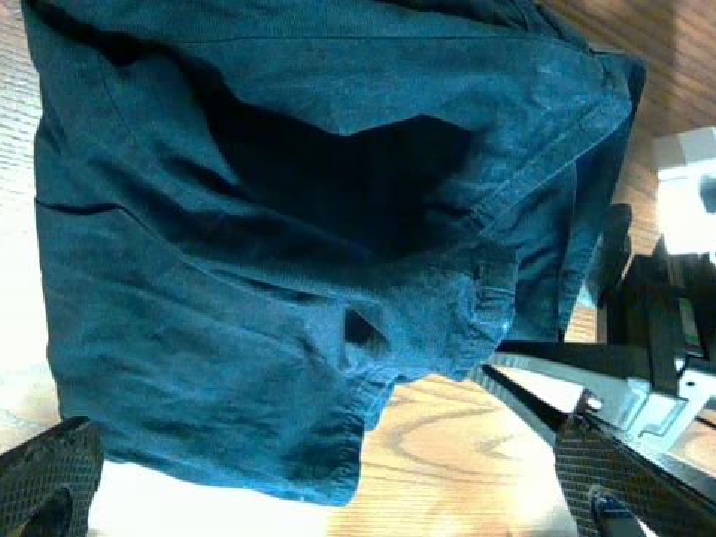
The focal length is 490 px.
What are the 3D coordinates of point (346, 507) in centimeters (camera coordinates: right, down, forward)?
(-1.0, 21.2, 42.8)

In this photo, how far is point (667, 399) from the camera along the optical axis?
188 millimetres

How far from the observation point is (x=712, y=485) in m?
0.07

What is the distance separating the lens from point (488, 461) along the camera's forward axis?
448 mm

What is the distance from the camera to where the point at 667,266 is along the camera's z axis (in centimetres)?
24.8

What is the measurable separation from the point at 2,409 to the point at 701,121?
0.47 meters

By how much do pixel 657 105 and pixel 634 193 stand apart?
0.188ft

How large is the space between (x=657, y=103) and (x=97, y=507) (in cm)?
47.2

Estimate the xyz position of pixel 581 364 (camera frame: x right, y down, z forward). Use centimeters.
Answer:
(9.0, 3.9, 20.1)

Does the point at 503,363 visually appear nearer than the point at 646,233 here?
Yes

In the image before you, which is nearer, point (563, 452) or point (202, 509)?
point (563, 452)

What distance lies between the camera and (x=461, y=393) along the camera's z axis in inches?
15.32

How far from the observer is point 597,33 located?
269mm

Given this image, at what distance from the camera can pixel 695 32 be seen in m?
0.28

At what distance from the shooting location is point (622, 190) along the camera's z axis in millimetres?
328

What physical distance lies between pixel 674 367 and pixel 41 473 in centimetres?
21.1

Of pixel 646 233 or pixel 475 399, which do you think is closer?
pixel 646 233
